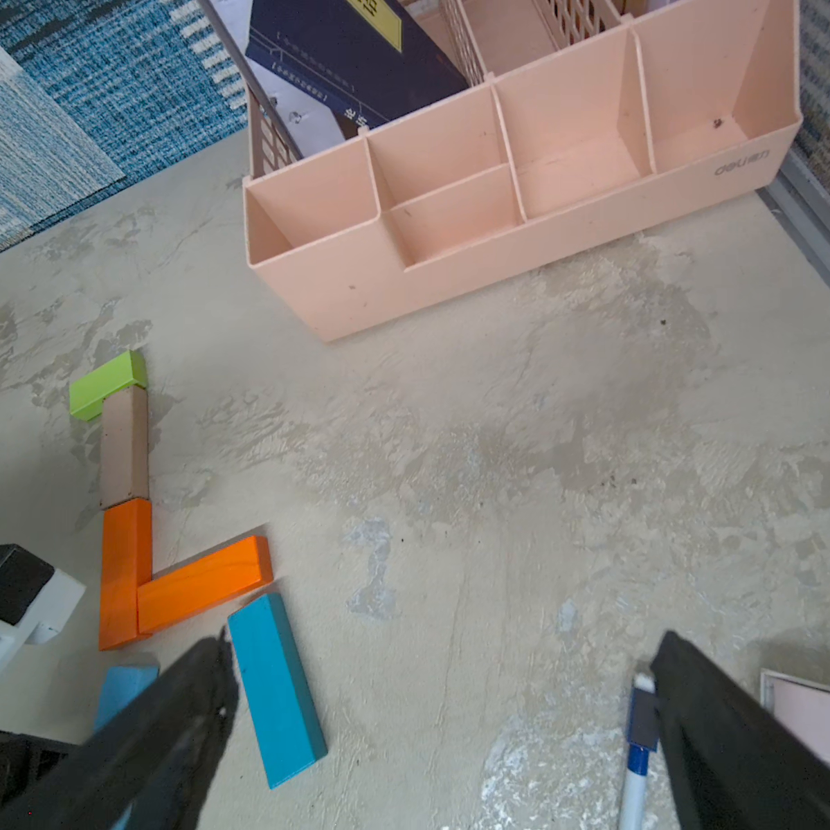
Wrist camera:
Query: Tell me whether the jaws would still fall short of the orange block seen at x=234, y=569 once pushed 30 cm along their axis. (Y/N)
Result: N.
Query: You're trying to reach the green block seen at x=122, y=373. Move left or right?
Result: Left.
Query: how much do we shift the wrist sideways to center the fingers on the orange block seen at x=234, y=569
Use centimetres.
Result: Left by 13.5 cm.
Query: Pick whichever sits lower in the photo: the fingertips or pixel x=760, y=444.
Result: The fingertips.
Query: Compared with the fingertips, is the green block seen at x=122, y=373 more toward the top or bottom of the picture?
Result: Top.
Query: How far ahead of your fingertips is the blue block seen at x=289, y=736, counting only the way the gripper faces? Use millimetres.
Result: 90 mm.
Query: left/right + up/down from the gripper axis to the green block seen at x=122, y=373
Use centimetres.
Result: Left by 26.4 cm / down by 5.6 cm.
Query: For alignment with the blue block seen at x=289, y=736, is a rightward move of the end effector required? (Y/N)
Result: N.
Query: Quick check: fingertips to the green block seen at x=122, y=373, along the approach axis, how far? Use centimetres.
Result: 29.0 cm.
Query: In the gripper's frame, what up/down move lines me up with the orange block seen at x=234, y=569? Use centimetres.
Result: Down by 12.9 cm.
